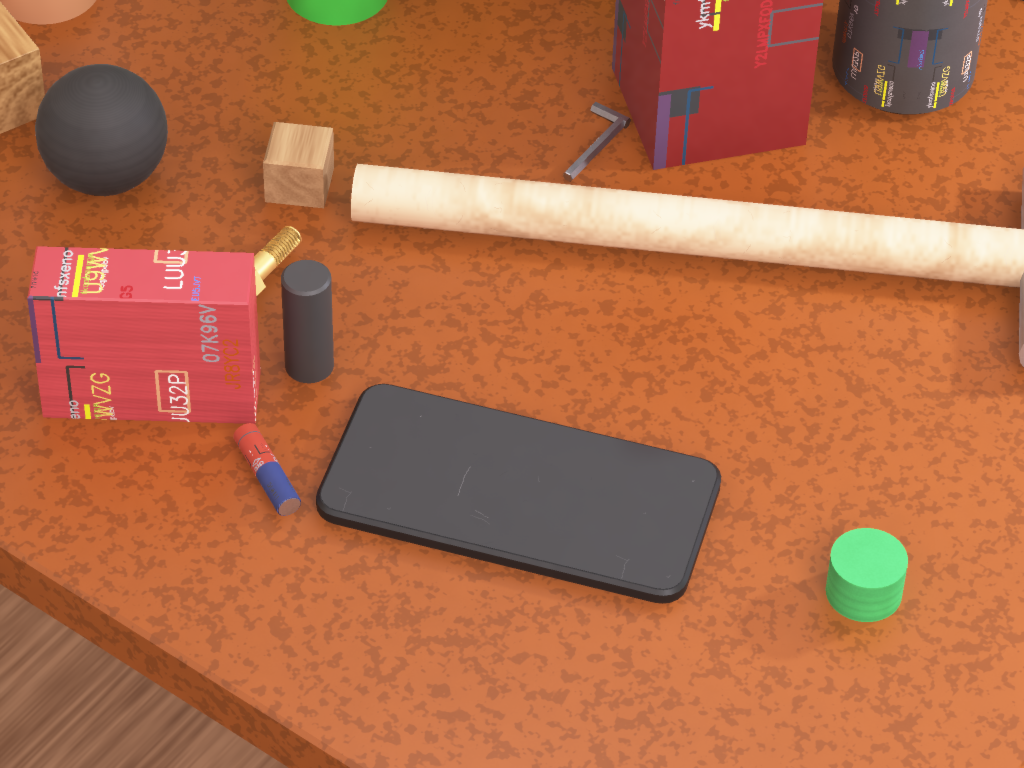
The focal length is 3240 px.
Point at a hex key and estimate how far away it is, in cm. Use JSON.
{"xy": [601, 141], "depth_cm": 143.3}
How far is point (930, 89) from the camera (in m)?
1.44
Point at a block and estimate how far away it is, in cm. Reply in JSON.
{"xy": [298, 165], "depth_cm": 139.0}
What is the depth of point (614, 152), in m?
1.44
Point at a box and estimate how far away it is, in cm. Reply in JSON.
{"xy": [145, 334], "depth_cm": 128.4}
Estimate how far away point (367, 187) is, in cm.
138.4
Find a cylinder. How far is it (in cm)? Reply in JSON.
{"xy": [307, 321], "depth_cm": 131.0}
